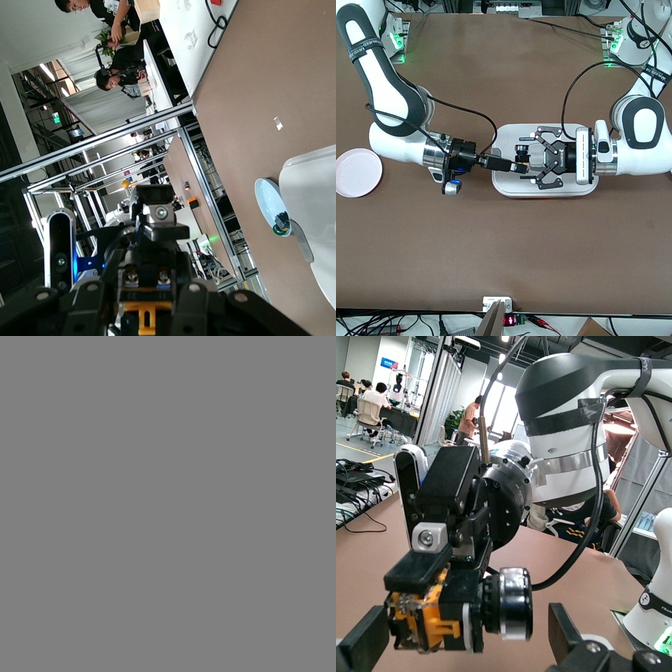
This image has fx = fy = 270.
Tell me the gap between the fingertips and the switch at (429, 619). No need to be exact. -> roughly 25 millimetres
